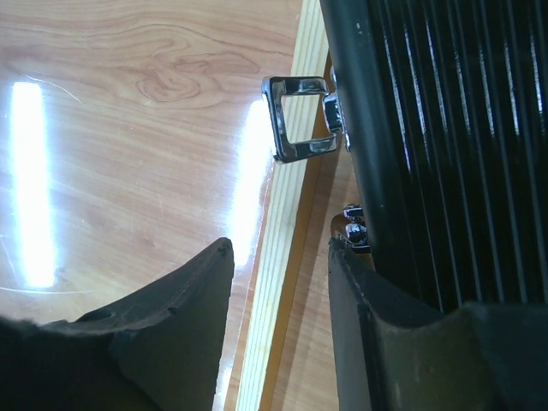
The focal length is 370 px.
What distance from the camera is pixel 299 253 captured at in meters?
0.19

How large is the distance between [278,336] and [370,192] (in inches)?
5.23

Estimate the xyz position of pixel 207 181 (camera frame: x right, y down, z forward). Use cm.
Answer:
(-3.7, -1.4, 21.0)

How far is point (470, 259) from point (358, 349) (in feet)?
0.16

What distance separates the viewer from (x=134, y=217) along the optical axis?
24.5cm

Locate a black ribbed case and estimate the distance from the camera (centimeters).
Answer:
(488, 145), 8.5 centimeters

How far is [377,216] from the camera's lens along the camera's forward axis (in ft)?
0.34

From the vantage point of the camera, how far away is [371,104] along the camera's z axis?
0.10 m

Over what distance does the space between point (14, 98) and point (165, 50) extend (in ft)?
0.49

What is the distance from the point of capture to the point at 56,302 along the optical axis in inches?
12.30

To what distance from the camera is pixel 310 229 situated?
18.7 centimetres

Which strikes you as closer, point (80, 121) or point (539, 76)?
point (539, 76)

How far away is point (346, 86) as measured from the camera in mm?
98

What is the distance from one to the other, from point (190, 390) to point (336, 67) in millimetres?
91

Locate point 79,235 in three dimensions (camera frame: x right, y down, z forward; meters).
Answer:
(-0.144, 0.022, 0.277)

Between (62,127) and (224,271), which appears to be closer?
(224,271)

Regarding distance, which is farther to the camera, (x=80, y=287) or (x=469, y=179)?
(x=80, y=287)

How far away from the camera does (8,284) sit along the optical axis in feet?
1.12
